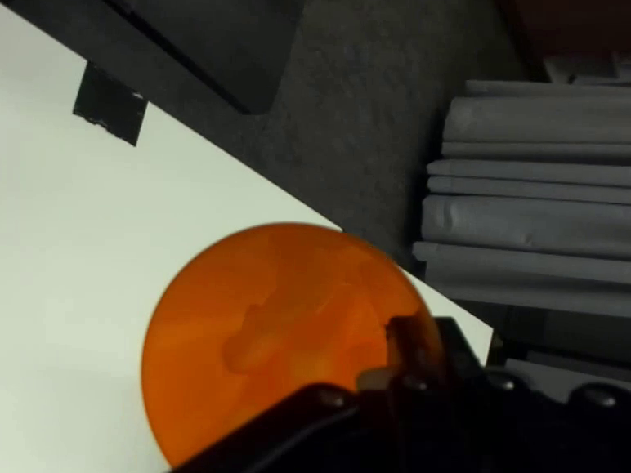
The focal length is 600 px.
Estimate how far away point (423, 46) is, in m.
2.304
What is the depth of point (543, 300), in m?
2.222
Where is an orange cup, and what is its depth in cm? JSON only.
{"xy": [282, 304], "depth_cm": 18.3}
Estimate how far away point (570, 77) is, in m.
3.458
